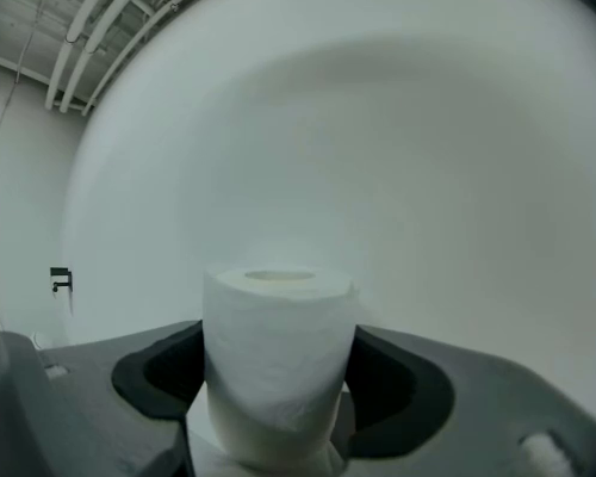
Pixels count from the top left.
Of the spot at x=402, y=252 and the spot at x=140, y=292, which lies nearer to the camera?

It's the spot at x=402, y=252.

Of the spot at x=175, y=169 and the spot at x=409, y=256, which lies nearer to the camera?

It's the spot at x=409, y=256.

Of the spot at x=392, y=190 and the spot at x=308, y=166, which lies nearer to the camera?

It's the spot at x=392, y=190.

